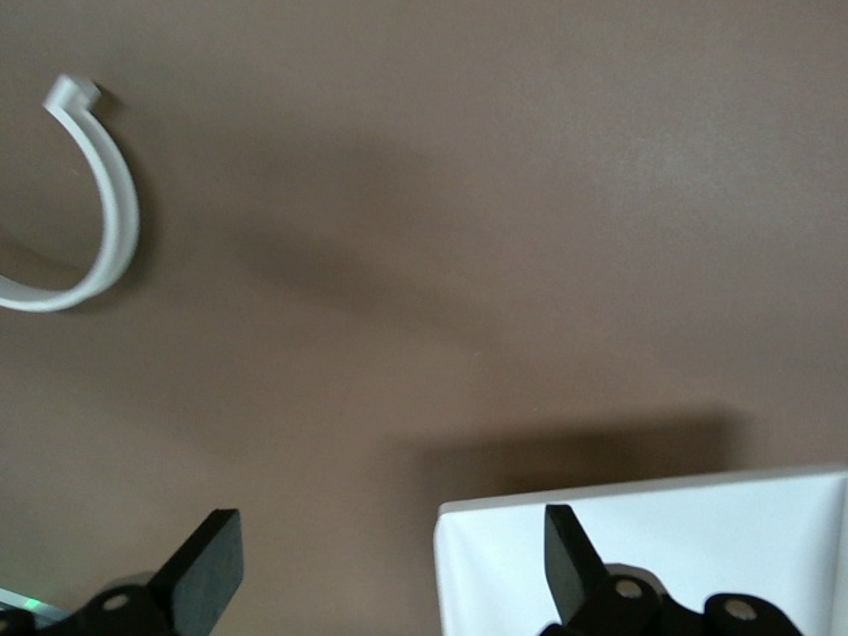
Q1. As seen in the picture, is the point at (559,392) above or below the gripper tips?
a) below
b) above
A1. b) above

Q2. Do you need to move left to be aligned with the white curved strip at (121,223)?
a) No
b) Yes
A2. b) Yes

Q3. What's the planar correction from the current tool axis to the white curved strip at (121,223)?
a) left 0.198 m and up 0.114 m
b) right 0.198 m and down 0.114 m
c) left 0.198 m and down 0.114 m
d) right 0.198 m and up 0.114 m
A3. a) left 0.198 m and up 0.114 m

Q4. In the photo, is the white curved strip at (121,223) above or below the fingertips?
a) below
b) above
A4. b) above

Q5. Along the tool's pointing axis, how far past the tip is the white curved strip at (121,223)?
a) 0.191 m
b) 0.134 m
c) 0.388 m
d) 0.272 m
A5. a) 0.191 m

